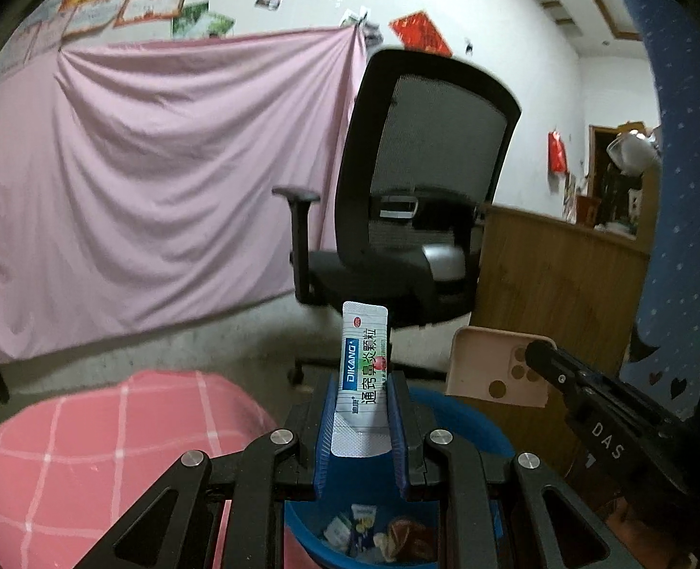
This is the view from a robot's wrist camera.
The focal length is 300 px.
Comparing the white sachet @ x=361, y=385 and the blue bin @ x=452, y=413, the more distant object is the blue bin.
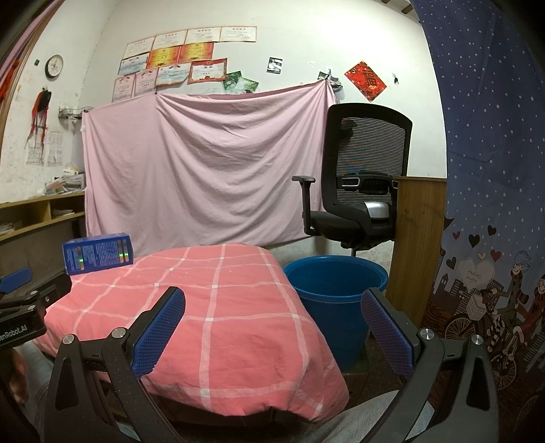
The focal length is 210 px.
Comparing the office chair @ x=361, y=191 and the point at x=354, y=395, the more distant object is the office chair @ x=361, y=191.
